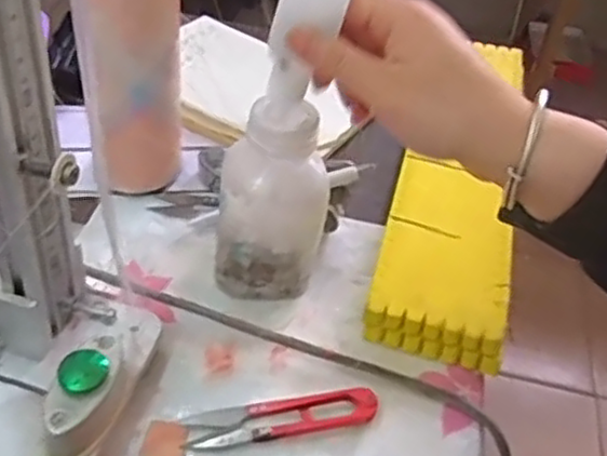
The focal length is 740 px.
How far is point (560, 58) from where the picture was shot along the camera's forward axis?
2101 mm

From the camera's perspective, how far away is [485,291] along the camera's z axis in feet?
1.490

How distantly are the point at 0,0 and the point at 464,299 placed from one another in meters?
0.304

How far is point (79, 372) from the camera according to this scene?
1.176 ft

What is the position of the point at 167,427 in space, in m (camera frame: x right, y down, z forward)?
(-0.071, 0.102, 0.403)

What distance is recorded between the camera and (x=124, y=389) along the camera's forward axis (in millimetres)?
393

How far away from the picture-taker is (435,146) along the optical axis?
36.3 centimetres

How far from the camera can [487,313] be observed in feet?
1.457

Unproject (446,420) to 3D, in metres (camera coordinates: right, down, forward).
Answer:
(0.077, 0.103, 0.422)

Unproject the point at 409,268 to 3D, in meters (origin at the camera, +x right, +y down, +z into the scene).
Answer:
(0.065, 0.023, 0.461)

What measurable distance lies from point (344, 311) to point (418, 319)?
2.07 inches

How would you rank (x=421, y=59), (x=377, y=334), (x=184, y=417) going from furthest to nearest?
1. (x=377, y=334)
2. (x=184, y=417)
3. (x=421, y=59)

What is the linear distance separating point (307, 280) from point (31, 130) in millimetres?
206

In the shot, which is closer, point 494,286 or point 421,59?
point 421,59

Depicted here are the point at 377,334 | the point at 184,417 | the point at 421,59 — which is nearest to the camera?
the point at 421,59

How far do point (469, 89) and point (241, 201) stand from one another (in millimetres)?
143

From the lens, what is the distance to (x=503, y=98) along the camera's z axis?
0.349 metres

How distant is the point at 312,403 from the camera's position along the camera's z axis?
16.37 inches

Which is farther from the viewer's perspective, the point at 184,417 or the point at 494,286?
the point at 494,286

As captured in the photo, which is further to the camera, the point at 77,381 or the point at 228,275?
the point at 228,275

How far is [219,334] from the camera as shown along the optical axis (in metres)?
0.442

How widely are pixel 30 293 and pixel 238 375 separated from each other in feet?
0.408
